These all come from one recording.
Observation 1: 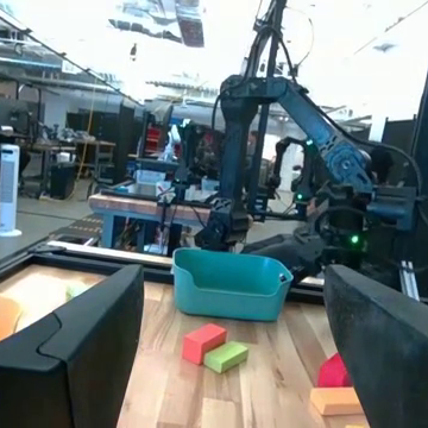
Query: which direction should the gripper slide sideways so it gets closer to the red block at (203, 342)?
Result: left
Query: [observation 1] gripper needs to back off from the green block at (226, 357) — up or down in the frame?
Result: up
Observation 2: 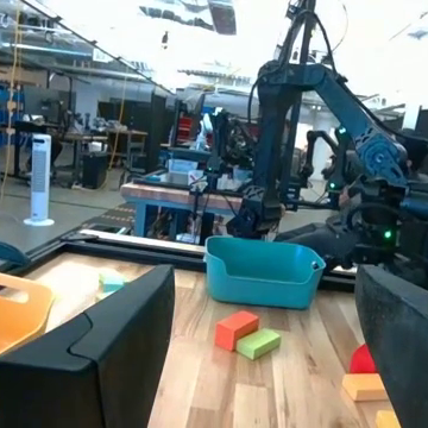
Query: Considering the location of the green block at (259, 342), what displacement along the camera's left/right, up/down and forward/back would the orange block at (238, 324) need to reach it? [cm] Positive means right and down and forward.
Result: (2.8, 2.0, -1.1)
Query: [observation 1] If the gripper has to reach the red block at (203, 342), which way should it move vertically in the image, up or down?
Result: down
